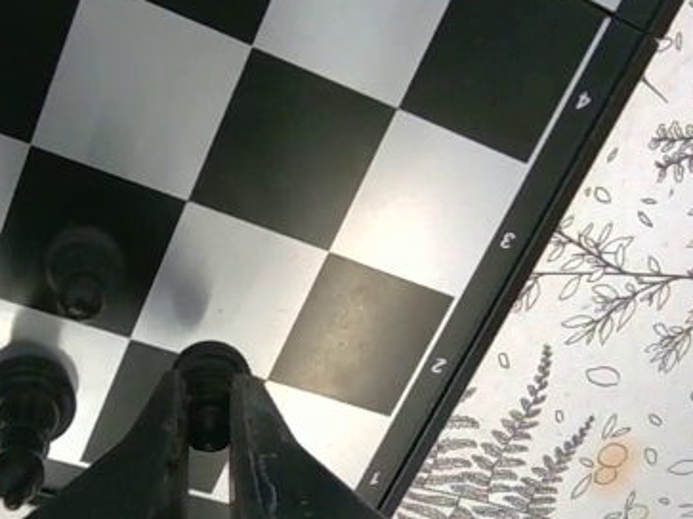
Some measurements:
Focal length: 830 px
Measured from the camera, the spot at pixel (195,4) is 14.7 cm away.
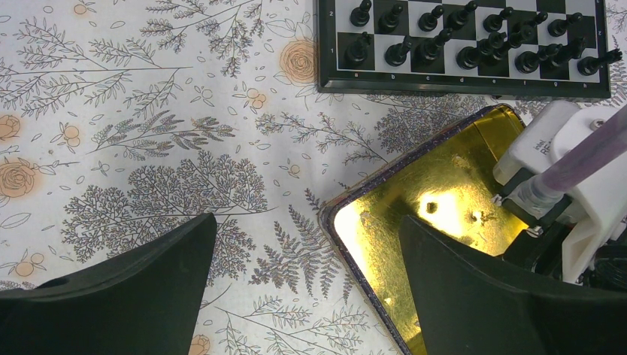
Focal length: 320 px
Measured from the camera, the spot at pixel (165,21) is 26.3 cm away.
